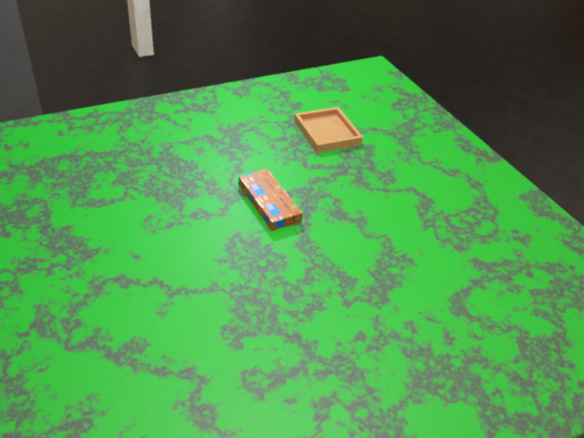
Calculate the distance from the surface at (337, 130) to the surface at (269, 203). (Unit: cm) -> 25.7
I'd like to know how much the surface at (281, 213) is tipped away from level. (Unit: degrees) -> 2
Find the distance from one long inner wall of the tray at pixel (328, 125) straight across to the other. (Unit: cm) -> 7.6
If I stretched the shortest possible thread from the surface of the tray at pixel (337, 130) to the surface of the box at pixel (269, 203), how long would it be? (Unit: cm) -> 11.3
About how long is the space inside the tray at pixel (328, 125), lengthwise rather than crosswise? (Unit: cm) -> 9.0
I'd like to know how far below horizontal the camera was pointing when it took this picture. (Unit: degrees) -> 42
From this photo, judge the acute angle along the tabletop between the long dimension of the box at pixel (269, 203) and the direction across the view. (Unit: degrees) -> 61
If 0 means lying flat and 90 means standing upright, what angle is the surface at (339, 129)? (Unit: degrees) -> 1
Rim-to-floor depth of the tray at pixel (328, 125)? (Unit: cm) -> 1.1
